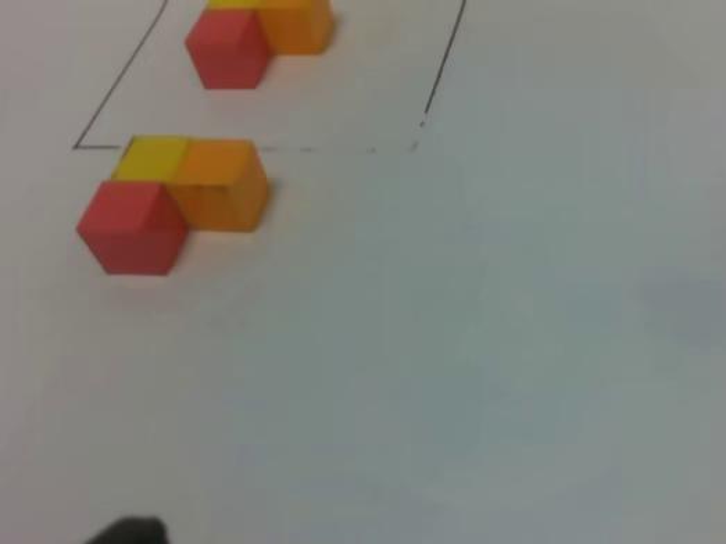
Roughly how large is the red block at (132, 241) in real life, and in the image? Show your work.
Actual size ≈ 5.4 cm
Endpoints: (131, 274), (135, 182)
Size in pixels = √((135 - 131)² + (274 - 182)²) = 92 px
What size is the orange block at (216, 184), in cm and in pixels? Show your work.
Actual size ≈ 5.9 cm
Endpoints: (170, 183), (268, 187)
Size in pixels = √((268 - 170)² + (187 - 183)²) = 98 px
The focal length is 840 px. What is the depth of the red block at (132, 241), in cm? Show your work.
Depth = focal length × actual size / size in pixels = 840 × 5.4 / 92 = 49.3 cm
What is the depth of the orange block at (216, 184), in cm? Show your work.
Depth = focal length × actual size / size in pixels = 840 × 5.9 / 98 = 50.6 cm
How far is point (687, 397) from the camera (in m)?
0.411
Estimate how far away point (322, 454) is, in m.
0.416
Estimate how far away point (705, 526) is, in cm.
37.0
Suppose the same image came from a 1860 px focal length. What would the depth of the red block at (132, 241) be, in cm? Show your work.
Depth = focal length × actual size / size in pixels = 1860 × 5.4 / 92 = 109.2 cm
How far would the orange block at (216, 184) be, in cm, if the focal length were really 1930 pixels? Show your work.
Depth = focal length × actual size / size in pixels = 1930 × 5.9 / 98 = 116.2 cm
